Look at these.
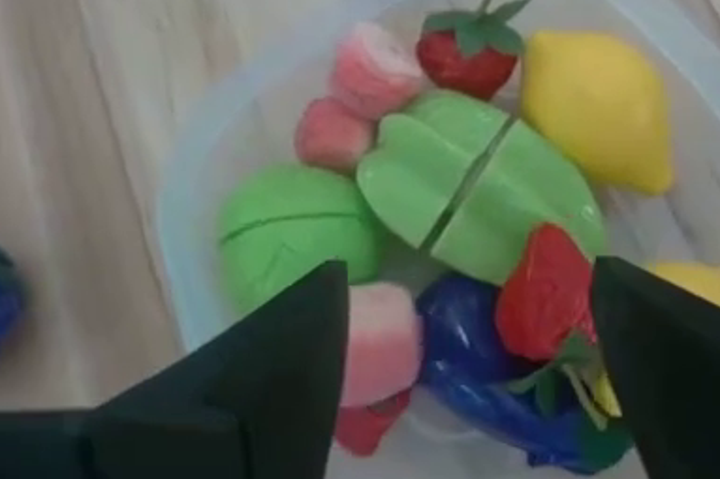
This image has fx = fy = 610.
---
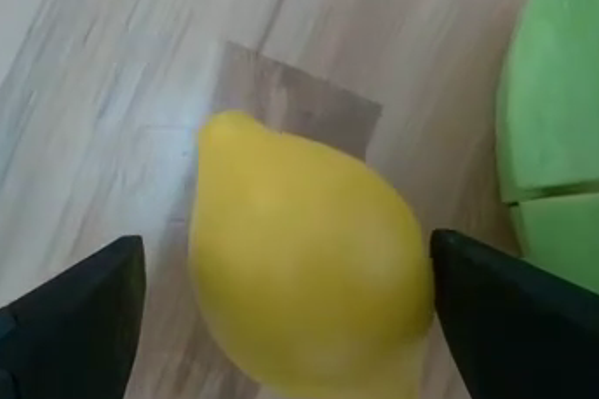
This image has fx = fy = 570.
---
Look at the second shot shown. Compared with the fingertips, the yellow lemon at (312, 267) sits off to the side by 0.004 meters to the right.
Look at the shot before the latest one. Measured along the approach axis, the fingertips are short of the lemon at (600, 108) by 0.080 meters.
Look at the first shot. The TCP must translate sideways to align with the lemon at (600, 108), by 0.044 meters to the right.
